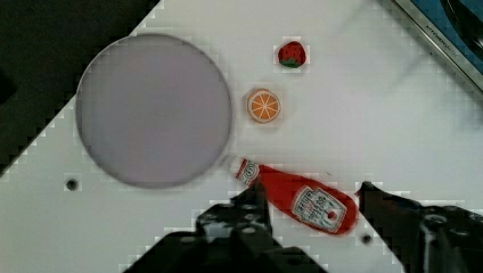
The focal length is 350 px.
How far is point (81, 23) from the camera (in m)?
1.082
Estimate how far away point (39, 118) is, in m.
1.080
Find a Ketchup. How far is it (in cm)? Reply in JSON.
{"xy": [317, 205], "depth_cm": 53.0}
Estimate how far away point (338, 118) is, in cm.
57.7
